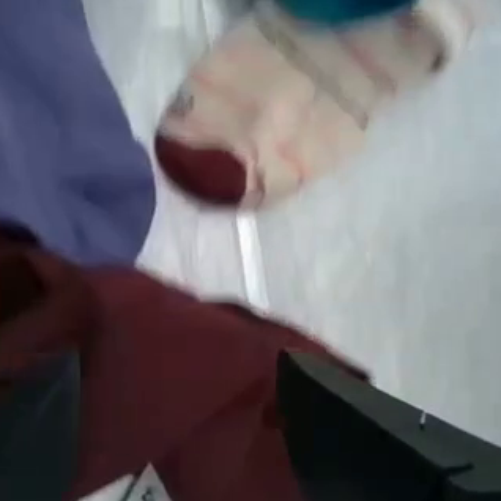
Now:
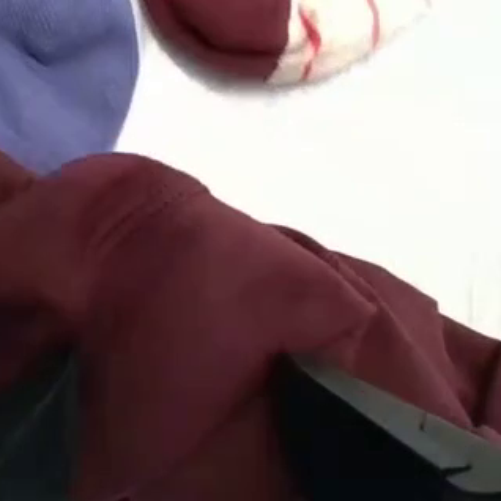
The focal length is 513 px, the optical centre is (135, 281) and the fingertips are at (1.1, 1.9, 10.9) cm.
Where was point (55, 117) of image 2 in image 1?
[106, 235]
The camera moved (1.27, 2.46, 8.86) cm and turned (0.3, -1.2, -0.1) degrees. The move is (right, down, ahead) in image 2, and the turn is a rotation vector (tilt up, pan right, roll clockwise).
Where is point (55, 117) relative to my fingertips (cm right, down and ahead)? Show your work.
Match in image 1: (106, 235)
Lens distortion: small
Without the rotation = (106, 235) rotated by (-0.3, 1.2, 0.1) degrees = (117, 238)
Shift in y = 238 - 117 = 121 px
Pixels from centre = 238 - 281 = -43 px
Depth = (focal length * move down - pixels from centre * move ahead) / shift = (513 * 2.46 - (-43) * 8.86) / 121 = (1261.98 - (-380.98)) / 121 = 1642.96 / 121 = 13.6 cm
Right of the camera = (x - centre x) * depth / focal length = (55 - 135) * 13.6 / 513 = -2.1 cm
Down from the camera = (y - centre y) * depth / focal length = (117 - 281) * 13.6 / 513 = -4.3 cm
From the fingertips = (right, down, depth) - fingertips = (-2.1, -4.3, 13.6) - (1.1, 1.9, 10.9) = (-3.2, -6.2, 2.7) cm
Is that point where the fingertips would close? no
